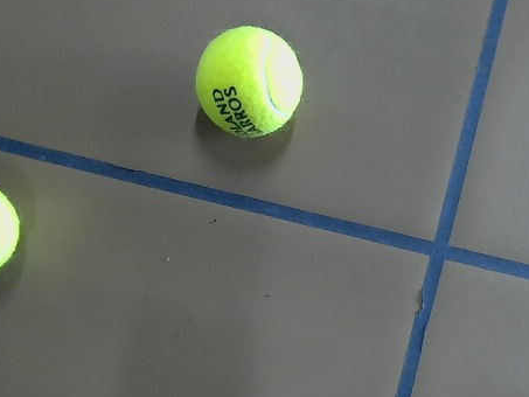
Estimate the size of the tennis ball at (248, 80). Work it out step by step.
Actual size ≈ 6.6 cm
Edge pixels: (210, 42), (287, 119)
Apparent size = √((287 − 210)² + (119 − 42)²) = 109 px
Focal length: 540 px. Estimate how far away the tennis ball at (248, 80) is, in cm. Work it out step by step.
Distance = focal length × actual size / apparent size = 540 × 6.6 / 109 = 32.7 cm
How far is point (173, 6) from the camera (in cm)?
38.7
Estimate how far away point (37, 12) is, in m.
0.389
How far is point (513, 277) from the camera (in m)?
0.377
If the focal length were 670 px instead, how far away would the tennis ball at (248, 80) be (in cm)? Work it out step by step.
Distance = focal length × actual size / apparent size = 670 × 6.6 / 109 = 40.6 cm
